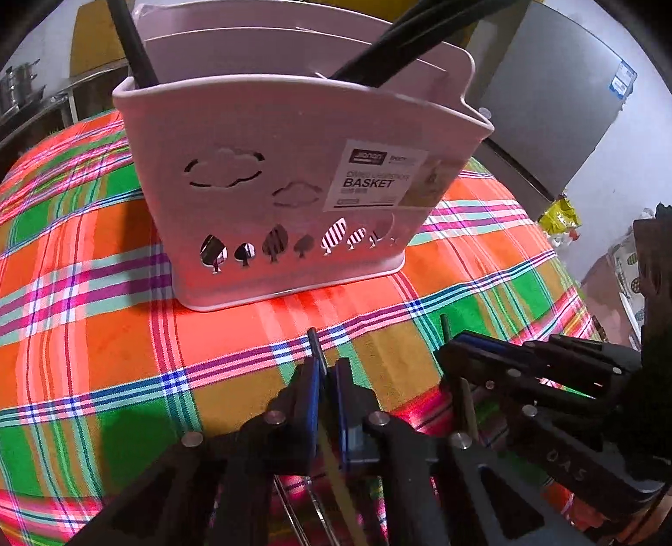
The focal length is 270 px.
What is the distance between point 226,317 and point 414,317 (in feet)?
0.349

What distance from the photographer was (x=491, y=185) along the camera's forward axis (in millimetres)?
300

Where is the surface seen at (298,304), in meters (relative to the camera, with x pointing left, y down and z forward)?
(0.020, 0.016, 0.140)

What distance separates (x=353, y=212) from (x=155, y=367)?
117mm

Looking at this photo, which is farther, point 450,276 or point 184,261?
point 450,276

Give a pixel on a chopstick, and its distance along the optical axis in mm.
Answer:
(314, 340), 129 mm

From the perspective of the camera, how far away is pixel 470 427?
111 millimetres

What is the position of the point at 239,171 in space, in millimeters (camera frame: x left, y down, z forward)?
(30, -33, 76)

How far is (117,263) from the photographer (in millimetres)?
120

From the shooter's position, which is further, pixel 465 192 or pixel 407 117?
pixel 465 192

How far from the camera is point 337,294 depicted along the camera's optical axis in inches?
5.91

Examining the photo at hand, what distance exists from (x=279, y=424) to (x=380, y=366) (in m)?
0.071

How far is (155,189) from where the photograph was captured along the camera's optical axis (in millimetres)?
68

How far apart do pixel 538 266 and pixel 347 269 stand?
0.222 m

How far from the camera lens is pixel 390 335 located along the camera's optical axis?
0.466 ft

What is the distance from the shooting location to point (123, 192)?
0.145 m

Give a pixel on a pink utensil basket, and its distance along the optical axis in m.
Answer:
[288,166], 0.082 m

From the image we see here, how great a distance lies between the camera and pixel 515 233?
0.809ft

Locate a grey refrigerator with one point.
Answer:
(548, 101)

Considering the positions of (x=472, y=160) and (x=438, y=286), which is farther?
(x=472, y=160)
